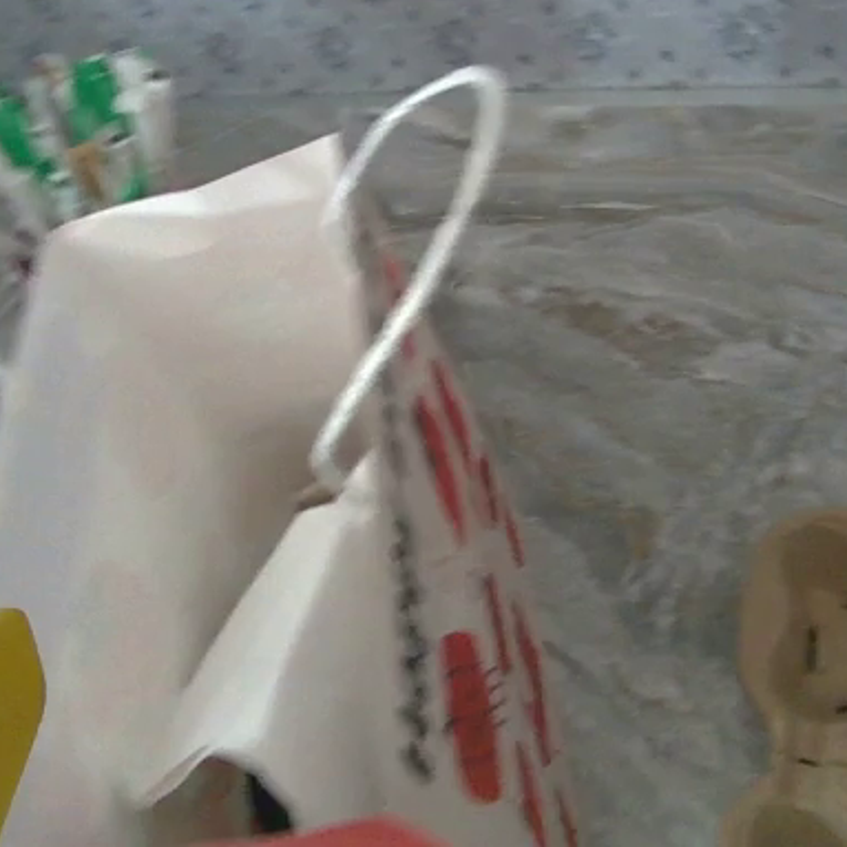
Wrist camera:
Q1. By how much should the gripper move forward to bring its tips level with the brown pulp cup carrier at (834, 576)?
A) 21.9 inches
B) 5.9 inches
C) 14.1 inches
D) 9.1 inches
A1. D

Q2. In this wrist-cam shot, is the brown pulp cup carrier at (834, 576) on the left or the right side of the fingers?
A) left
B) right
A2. B

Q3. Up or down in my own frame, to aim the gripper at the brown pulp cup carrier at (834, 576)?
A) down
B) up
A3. A

